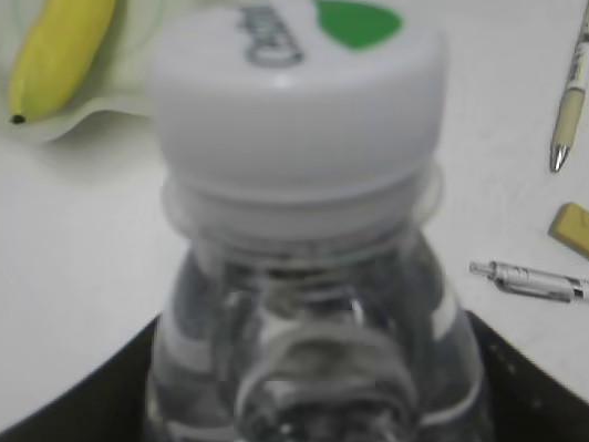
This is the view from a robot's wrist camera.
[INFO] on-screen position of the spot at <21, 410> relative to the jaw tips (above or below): below
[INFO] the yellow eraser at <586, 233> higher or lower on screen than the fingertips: higher
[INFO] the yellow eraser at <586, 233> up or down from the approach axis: down
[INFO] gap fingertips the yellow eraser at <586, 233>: 25.2 centimetres
